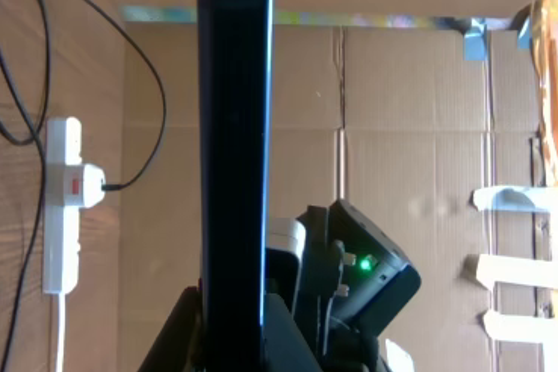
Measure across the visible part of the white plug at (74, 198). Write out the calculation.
True size ≈ 20.6 cm
Opposite edges: (72, 290), (76, 119)
Size in pixels = √((76 − 72)² + (290 − 119)²) = 171 px
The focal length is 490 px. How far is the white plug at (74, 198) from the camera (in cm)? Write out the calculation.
Depth = focal length × true size ÷ size in pixels = 490 × 20.6 ÷ 171 = 59.0 cm
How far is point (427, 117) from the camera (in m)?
0.993
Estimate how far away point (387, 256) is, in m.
0.290
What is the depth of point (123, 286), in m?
0.972
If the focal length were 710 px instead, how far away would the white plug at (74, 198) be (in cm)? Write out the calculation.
Depth = focal length × true size ÷ size in pixels = 710 × 20.6 ÷ 171 = 85.5 cm
